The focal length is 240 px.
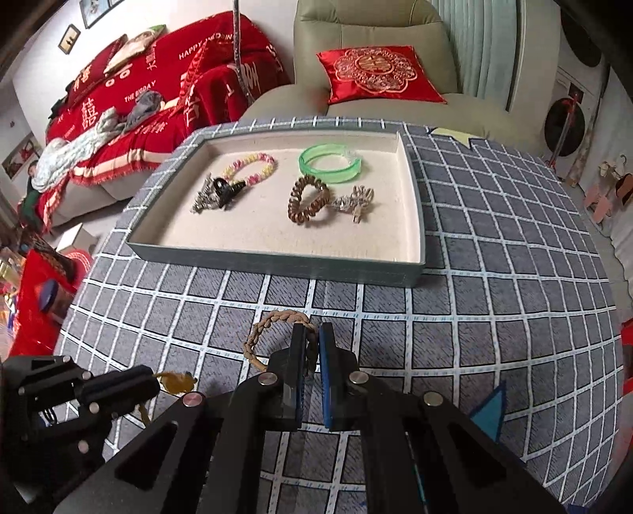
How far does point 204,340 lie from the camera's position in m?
0.181

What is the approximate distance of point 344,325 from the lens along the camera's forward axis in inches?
6.94

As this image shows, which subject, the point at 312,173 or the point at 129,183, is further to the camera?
the point at 129,183

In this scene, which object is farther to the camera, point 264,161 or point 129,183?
point 129,183

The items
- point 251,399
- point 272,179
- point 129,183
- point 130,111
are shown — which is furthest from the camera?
point 130,111

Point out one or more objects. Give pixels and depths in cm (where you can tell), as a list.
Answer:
- pink-yellow bead bracelet [253,167]
- brown coil tie [307,197]
- red cushion [375,75]: 61.8 cm
- grey-green tray [277,265]: 18.9 cm
- green bangle [330,162]
- yellow cord bracelet [176,381]

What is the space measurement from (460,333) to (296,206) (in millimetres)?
186

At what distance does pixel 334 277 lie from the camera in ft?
0.622

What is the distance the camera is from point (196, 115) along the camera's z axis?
691mm

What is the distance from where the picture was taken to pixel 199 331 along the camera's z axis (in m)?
0.186

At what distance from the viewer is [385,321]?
6.87 inches

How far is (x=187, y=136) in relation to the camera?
0.747 metres

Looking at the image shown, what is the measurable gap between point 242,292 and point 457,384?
187 millimetres

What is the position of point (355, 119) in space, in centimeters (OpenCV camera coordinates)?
(7.9, -26.2, 36.1)

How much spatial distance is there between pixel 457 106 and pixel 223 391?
0.965 metres

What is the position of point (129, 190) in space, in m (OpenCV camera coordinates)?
(-1.003, -0.443, 1.025)

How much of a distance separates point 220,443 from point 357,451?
0.120 metres

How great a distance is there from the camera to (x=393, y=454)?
0.045m
